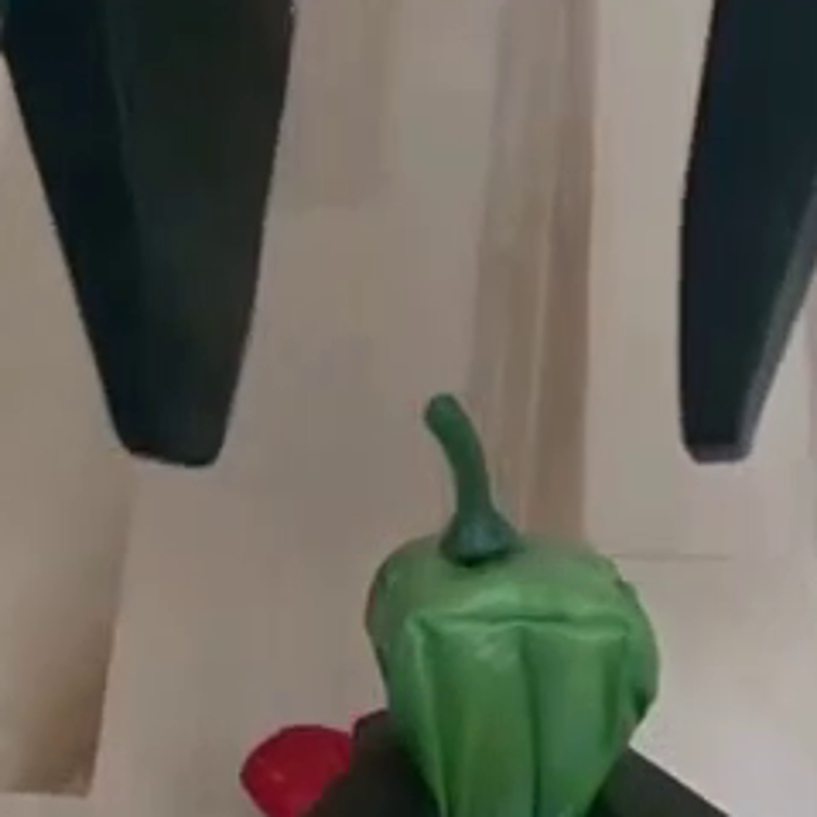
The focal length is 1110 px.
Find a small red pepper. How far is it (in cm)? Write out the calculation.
Location: (292, 767)
Edge pixels: (256, 806), (333, 729)
Span in pixels = √((333 - 256)² + (806 - 729)²) = 109 px
True span ≈ 1.9 cm
Distance = focal length · true span / span in pixels = 1110 · 1.9 / 109 = 19.3 cm
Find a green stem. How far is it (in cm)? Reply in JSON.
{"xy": [483, 538], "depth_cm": 9.1}
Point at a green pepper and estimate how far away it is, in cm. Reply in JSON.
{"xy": [507, 620], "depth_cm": 8.4}
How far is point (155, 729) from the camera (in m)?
0.217
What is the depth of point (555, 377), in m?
0.228
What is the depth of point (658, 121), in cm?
24.2
